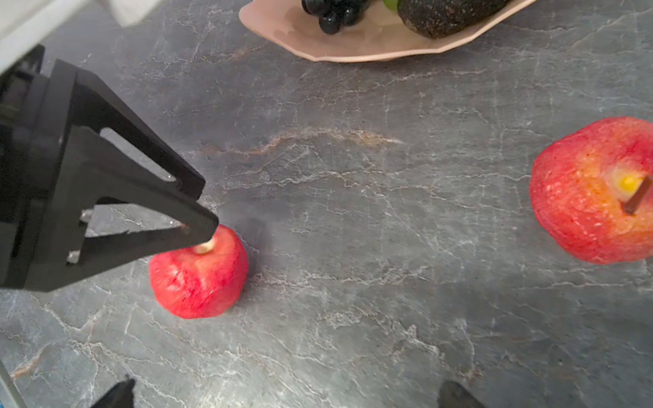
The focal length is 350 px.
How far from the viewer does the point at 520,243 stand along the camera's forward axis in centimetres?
20.1

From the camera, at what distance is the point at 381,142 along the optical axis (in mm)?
249

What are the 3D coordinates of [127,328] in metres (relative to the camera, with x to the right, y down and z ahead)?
(-0.156, 0.092, 0.256)

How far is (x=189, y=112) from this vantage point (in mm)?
325

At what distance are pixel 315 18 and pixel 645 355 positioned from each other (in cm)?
27.3

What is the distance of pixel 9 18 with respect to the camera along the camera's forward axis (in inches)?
3.84

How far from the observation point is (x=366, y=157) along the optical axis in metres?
0.248

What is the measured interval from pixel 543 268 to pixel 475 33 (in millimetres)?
119

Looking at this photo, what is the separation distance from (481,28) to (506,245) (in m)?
0.109

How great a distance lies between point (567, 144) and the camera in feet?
0.546

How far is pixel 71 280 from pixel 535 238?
0.745ft

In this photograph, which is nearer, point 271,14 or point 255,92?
point 271,14

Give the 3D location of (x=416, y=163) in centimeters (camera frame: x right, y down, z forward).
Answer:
(5.6, -2.5, 23.6)

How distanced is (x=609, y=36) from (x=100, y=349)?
400mm

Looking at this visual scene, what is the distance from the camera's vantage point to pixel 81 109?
0.150 metres

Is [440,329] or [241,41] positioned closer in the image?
[440,329]

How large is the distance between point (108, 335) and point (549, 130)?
0.334m

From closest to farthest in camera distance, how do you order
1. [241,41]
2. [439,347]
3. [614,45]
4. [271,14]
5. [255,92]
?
[439,347] < [614,45] < [271,14] < [255,92] < [241,41]

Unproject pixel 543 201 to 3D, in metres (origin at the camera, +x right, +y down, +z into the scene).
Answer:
(0.095, -0.001, 0.169)

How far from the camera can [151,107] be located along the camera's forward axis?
34.6 cm

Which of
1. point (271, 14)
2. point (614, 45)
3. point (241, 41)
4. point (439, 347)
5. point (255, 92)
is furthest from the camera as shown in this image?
point (241, 41)

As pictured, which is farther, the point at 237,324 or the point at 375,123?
the point at 375,123

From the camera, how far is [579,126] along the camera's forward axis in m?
0.215
